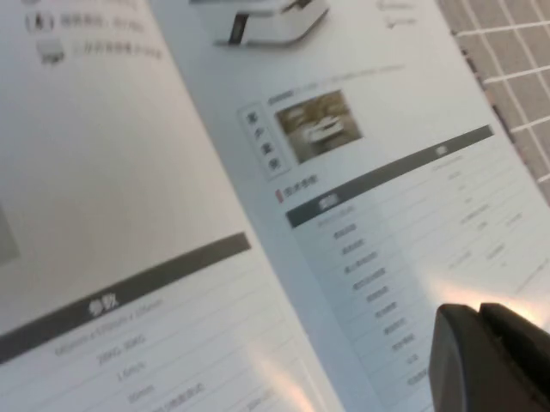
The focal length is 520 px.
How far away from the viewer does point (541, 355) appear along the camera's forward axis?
0.09 meters

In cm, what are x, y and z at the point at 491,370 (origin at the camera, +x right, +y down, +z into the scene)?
(3.5, 2.5, 8.2)

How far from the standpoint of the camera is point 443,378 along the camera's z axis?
105 mm

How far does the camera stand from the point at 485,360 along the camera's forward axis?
0.280 ft

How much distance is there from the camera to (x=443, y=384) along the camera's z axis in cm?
10.4

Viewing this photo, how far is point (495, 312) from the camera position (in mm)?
105

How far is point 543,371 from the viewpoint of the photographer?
8.5 cm

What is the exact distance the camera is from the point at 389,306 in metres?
0.24

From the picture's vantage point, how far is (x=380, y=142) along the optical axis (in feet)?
0.90

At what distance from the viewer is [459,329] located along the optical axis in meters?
0.10
